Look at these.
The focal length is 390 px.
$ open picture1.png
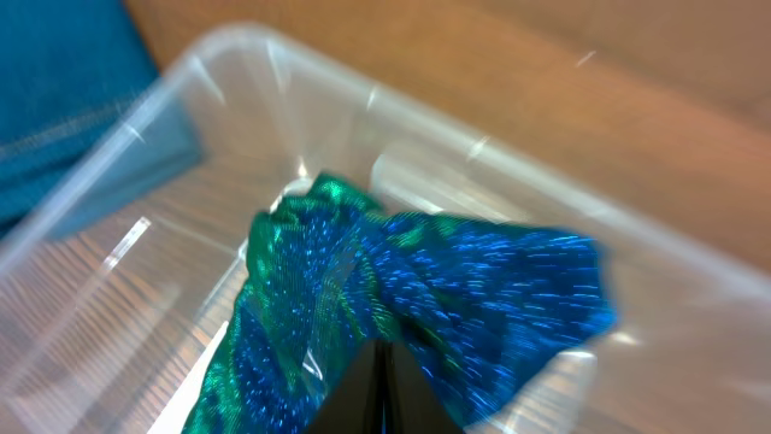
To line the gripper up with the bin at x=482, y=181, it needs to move 0.044 meters to the right.
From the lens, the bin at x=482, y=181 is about 0.175 meters away.
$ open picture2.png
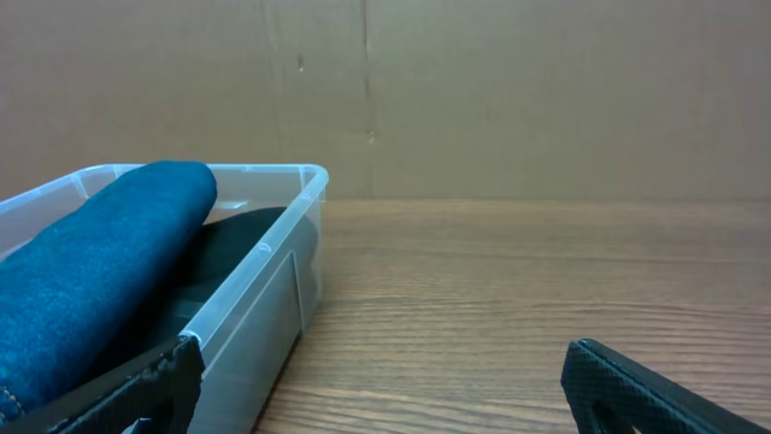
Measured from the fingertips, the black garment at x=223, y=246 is 0.270 meters away.
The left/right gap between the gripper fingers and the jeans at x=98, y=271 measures 0.161 meters to the left.
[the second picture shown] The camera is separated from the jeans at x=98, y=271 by 0.219 meters.
